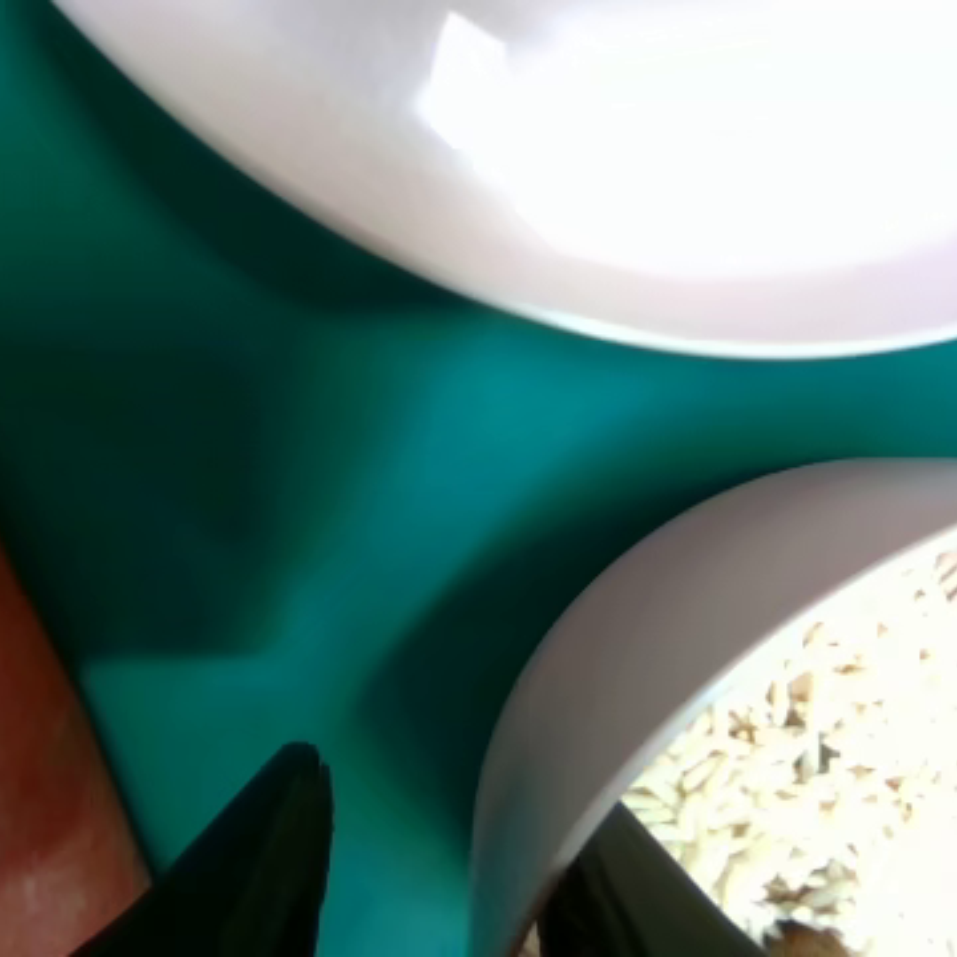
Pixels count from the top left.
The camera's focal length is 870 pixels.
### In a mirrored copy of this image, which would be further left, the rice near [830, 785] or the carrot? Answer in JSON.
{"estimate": "the rice"}

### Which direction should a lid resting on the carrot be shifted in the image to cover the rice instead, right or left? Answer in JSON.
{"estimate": "right"}

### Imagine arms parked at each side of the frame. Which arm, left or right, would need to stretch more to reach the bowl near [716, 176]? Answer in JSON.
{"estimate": "left"}

